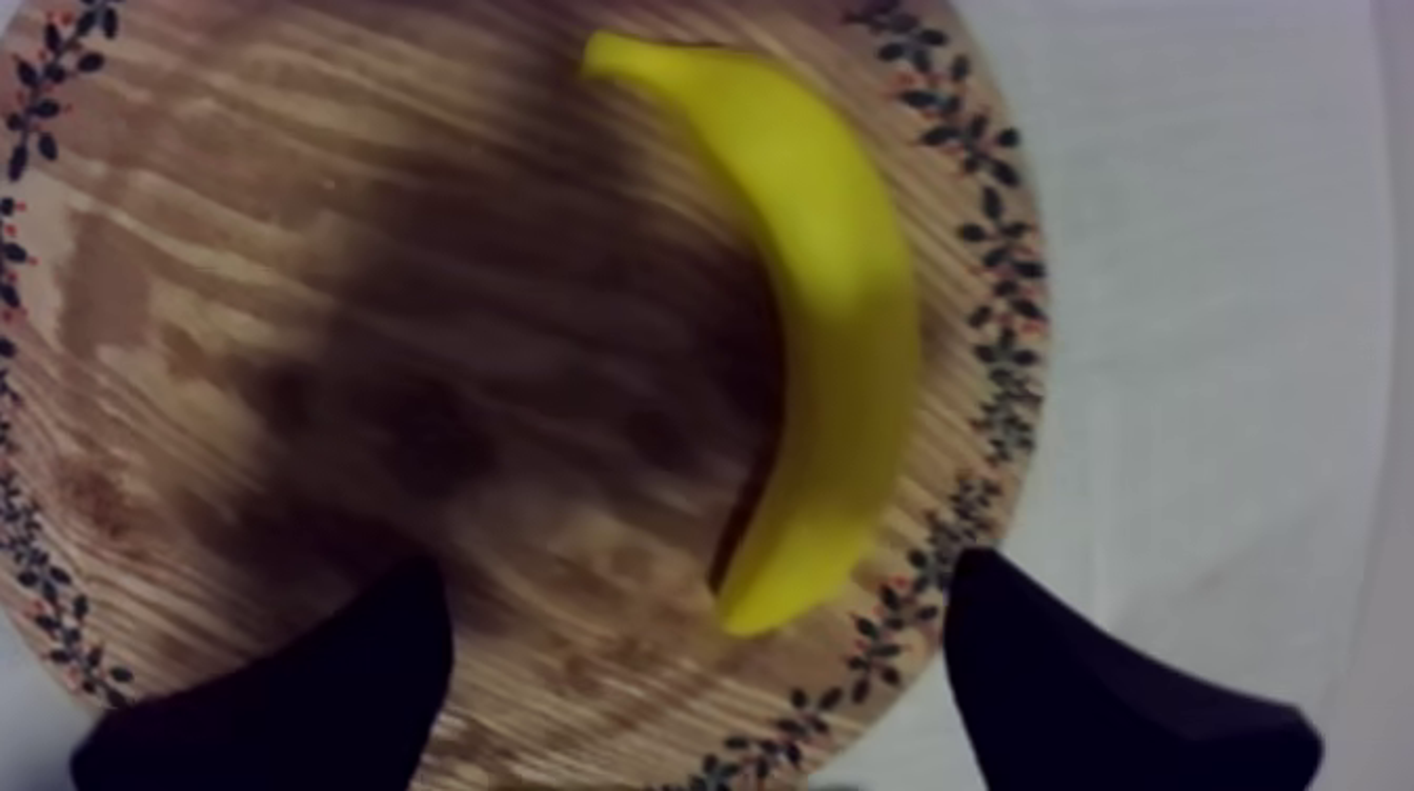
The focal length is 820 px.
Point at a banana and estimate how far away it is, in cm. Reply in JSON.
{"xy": [832, 316], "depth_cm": 17.3}
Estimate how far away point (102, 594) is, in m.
0.17
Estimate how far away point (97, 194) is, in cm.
14.6
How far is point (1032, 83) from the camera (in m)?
0.20
